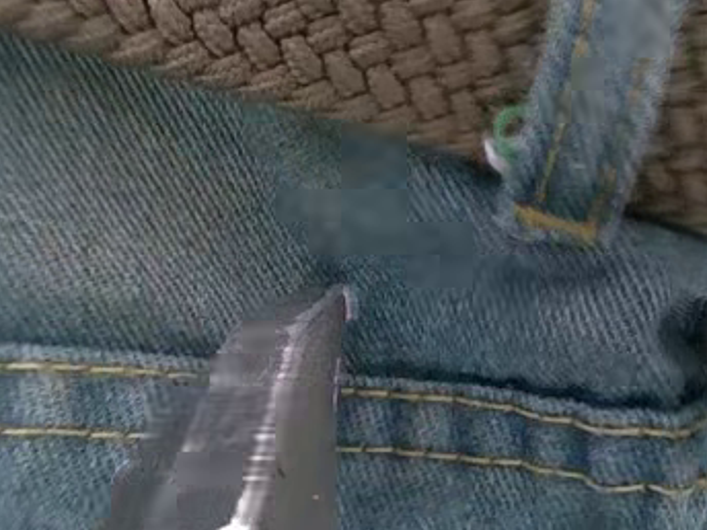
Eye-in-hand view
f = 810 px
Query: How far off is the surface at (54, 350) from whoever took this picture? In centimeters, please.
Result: The camera is 10.1 centimeters from the surface at (54, 350).
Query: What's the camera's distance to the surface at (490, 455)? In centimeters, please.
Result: Depth: 10.1 centimeters.
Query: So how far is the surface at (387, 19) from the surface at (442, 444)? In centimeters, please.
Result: Roughly 5.2 centimeters.
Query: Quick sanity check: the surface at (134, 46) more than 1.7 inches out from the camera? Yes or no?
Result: Yes.
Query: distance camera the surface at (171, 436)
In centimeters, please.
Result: Depth: 6.9 centimeters.
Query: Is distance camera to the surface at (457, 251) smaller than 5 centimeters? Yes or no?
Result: No.
